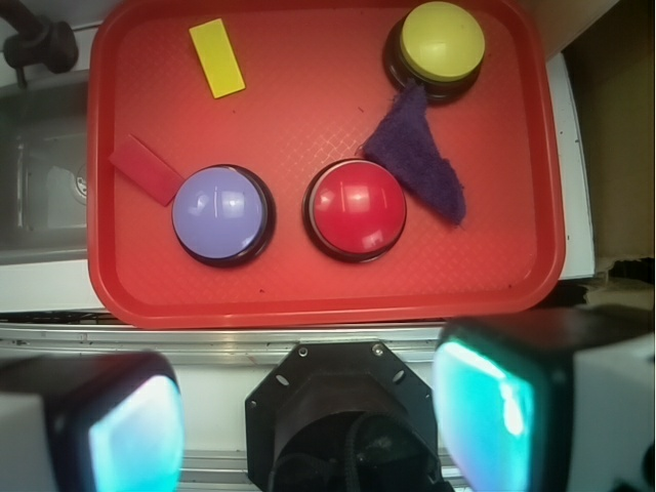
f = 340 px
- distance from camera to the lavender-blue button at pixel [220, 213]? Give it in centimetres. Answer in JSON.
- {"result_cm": 26.1}
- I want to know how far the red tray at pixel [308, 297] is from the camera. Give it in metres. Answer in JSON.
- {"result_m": 0.291}
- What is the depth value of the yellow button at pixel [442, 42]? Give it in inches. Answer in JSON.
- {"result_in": 10.4}
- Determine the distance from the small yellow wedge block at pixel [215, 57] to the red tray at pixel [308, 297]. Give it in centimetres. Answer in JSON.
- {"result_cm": 22.5}
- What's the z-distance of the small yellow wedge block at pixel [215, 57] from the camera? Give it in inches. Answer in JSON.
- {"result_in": 11.4}
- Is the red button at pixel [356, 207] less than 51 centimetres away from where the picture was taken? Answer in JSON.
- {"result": true}
